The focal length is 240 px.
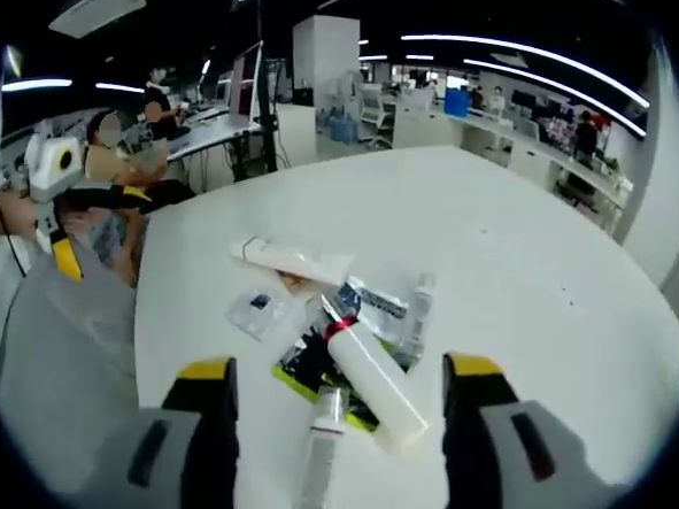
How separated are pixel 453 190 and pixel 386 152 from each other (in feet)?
1.054

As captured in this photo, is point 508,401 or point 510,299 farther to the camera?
point 510,299

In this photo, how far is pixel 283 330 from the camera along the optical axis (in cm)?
25.7

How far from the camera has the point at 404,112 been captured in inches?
95.74

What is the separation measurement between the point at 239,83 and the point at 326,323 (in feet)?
2.495

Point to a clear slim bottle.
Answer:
[318, 452]

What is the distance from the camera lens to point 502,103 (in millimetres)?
3416

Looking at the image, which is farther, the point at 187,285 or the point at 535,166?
the point at 535,166

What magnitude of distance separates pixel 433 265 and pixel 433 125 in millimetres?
2509

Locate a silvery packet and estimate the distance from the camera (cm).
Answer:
[375, 300], 28.6 cm

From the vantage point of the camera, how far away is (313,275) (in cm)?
29.7

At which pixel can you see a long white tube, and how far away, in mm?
(288, 255), 312 mm

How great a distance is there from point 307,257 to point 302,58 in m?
5.003

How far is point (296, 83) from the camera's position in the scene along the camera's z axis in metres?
3.975

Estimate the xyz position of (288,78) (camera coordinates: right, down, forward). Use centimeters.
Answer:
(-109.2, -379.4, 410.1)

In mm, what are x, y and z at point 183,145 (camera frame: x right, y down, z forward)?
(-427, -296, 506)

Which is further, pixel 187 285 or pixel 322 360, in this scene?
pixel 187 285

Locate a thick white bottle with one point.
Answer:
(375,387)

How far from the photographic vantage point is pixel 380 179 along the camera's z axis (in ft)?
1.877

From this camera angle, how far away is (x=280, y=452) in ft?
0.505

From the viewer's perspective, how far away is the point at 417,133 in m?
2.426
